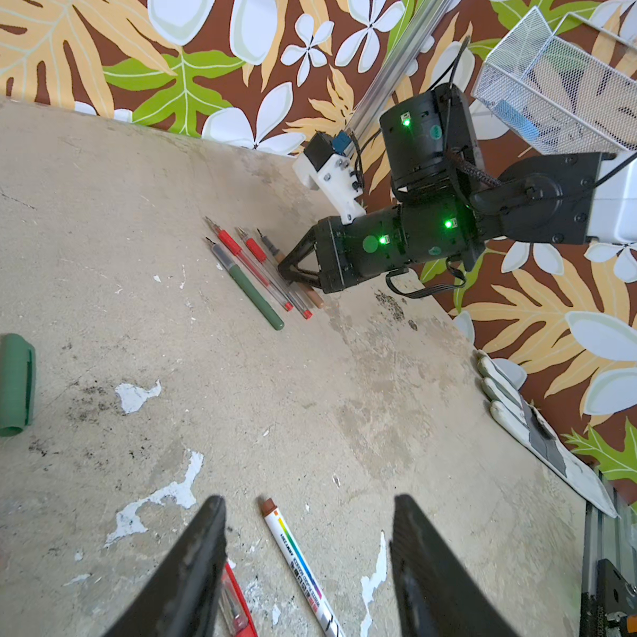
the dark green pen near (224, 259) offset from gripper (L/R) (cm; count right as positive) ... -8.9
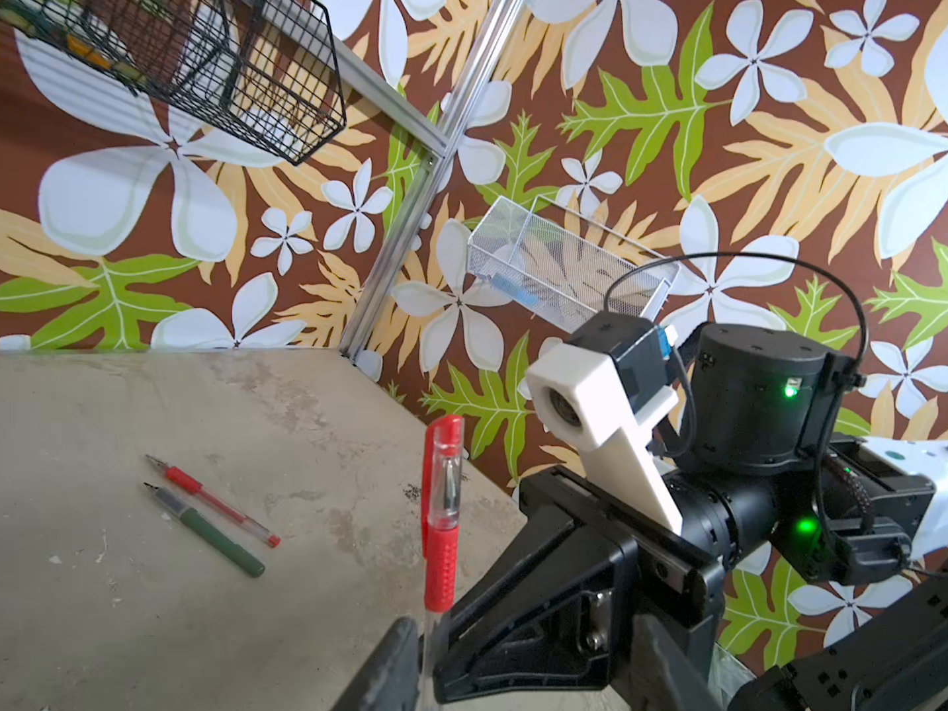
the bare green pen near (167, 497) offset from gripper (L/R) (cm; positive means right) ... -29.9
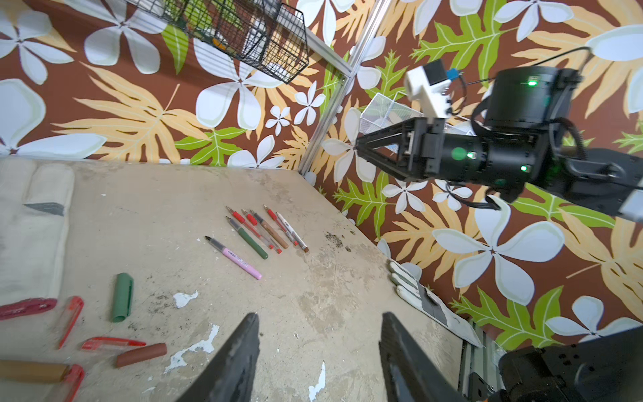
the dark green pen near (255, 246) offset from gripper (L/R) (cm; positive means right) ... -12.6
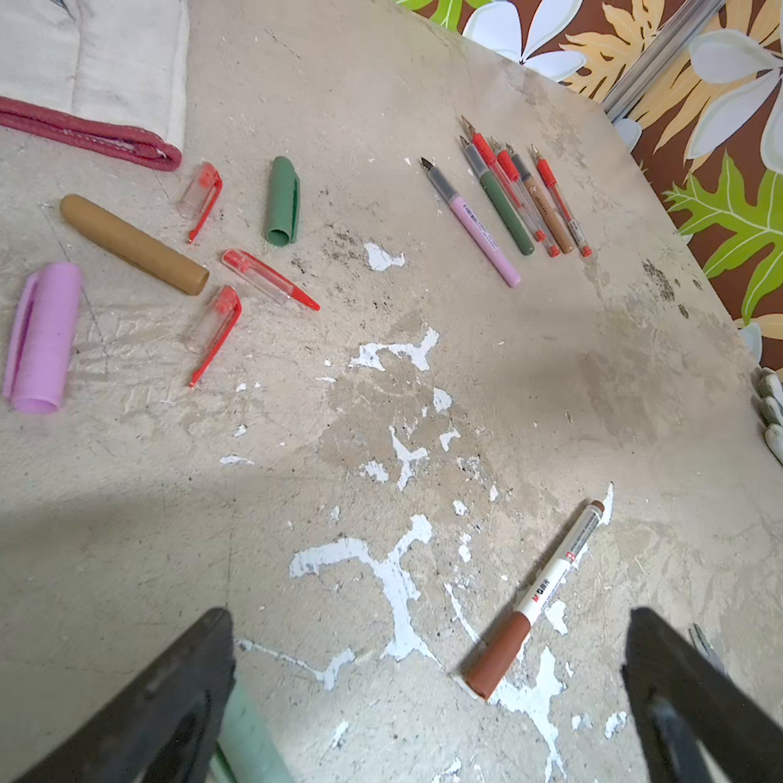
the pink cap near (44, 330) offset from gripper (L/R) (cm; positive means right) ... -14.1
